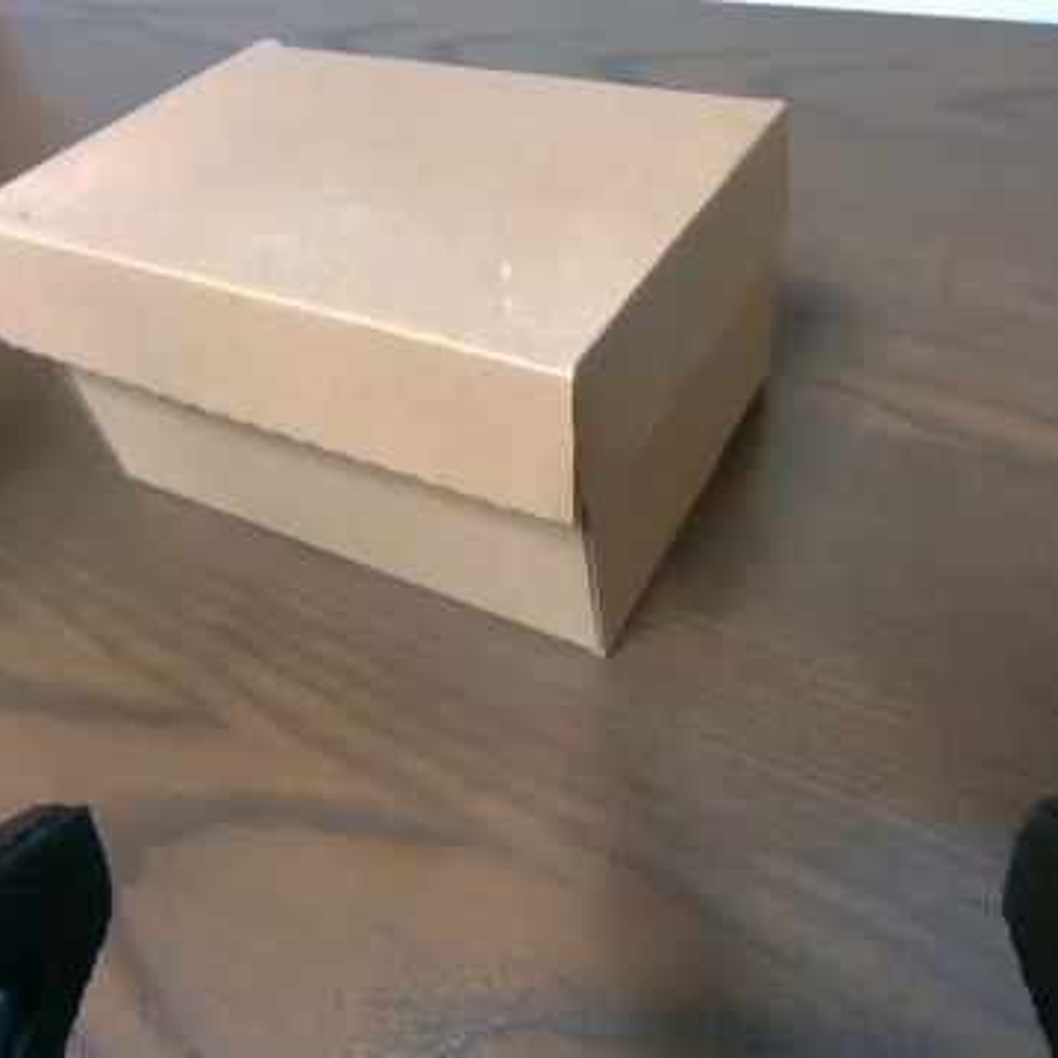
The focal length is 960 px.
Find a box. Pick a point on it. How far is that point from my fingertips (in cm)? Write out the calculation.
Where the fingertips would meet: pixel (547, 875), depth ≈ 9.5 cm
Box: pixel (386, 277), depth ≈ 21.8 cm
Ahead = object depth − fingertip depth = 21.8 − 9.5 = 12.3 cm
Right of the fingertips ≈ -3.7 cm
Down from the fingertips ≈ -9.1 cm
Straight-line distance = √(ahead² + right² + down²) = √(12.3² + (-3.7)² + (-9.1)²) = 15.7 cm
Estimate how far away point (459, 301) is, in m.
0.21
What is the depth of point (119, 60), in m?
0.63
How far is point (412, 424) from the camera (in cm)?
21.8
